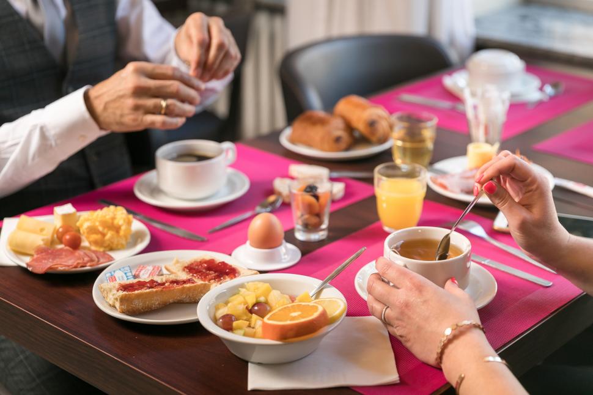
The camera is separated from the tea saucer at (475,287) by 4.2 ft.
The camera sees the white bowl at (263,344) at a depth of 3.6 ft.
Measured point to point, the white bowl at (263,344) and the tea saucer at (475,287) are 0.9 ft apart.
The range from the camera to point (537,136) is 5.8 ft.
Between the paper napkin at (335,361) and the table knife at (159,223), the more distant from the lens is the table knife.
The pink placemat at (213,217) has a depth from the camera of 4.9 ft.
